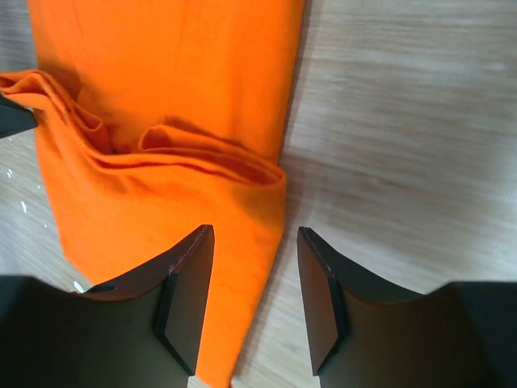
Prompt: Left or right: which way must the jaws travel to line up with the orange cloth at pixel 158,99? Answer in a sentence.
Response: With respect to the fingers, the orange cloth at pixel 158,99 is located on the left.

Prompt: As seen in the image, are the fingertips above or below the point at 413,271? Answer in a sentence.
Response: The fingertips appear above the point at 413,271 in the image.

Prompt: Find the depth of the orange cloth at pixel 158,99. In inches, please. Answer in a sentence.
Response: Measured from the camera, the orange cloth at pixel 158,99 is 7.0 in away.

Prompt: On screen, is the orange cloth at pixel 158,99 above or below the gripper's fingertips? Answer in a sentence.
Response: The orange cloth at pixel 158,99 appears above the gripper's fingertips in the photo.

